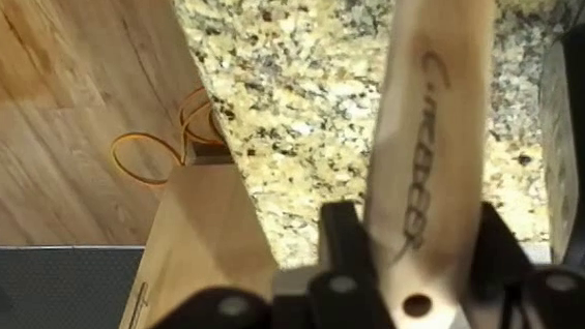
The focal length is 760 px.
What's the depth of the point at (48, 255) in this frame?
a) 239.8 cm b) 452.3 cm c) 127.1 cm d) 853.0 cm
a
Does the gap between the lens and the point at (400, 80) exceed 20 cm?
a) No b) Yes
a
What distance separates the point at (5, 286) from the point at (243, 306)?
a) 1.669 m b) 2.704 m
b
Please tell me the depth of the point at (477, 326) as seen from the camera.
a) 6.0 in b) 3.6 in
a
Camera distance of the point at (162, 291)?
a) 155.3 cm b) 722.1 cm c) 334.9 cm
a
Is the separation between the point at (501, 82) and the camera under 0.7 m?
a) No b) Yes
b
